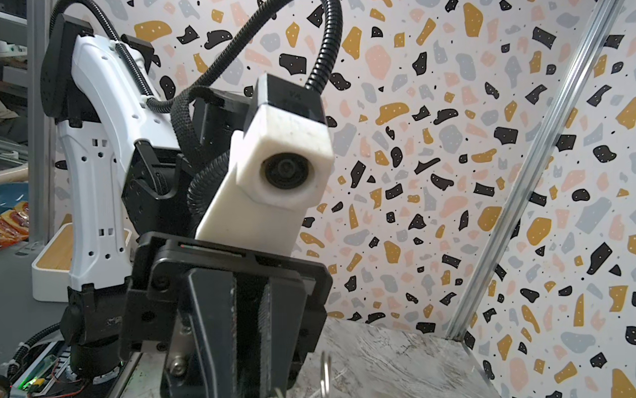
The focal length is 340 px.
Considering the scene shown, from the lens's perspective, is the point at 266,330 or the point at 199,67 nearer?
the point at 266,330

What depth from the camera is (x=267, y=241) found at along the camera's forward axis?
0.180m

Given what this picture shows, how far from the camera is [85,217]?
422 mm

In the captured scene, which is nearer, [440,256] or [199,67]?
[199,67]

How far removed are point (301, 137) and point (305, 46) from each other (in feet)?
2.118

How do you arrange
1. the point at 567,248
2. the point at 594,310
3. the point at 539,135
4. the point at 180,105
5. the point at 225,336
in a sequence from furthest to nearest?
the point at 539,135 → the point at 567,248 → the point at 594,310 → the point at 180,105 → the point at 225,336

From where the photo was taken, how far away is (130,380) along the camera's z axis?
0.499 meters

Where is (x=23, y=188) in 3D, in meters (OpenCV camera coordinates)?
(-0.716, -0.019, 0.857)

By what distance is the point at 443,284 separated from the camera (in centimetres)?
87.7

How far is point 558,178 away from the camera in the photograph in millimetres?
735

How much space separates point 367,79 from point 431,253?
424 mm

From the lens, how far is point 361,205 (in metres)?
0.811

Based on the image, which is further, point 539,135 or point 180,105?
point 539,135

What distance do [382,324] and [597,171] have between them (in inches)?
22.77

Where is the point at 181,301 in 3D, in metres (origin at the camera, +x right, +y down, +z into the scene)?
(-0.060, 0.043, 0.150)

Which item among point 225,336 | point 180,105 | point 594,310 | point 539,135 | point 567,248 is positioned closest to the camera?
point 225,336

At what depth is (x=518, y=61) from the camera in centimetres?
75.0

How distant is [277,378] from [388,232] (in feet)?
2.397

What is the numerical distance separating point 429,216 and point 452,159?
0.450ft

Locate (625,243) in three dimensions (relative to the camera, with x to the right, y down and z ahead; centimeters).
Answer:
(53.3, 7.3, 56.9)

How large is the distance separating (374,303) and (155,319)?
78.1 centimetres

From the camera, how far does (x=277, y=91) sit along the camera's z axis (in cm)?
14.3

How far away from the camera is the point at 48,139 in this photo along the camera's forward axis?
694 millimetres
